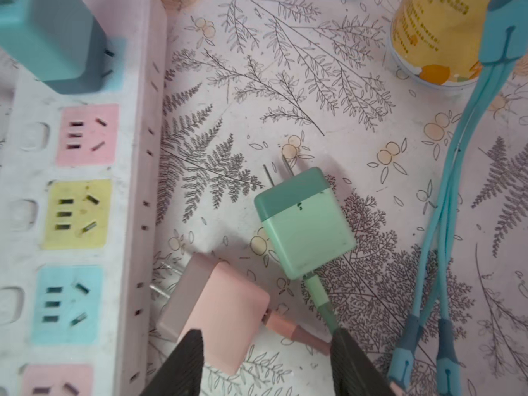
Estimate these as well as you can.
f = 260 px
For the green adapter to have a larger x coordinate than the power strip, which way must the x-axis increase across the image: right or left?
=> Right.
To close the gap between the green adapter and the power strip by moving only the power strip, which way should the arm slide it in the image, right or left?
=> Right.
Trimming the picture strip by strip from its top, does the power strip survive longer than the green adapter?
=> Yes.
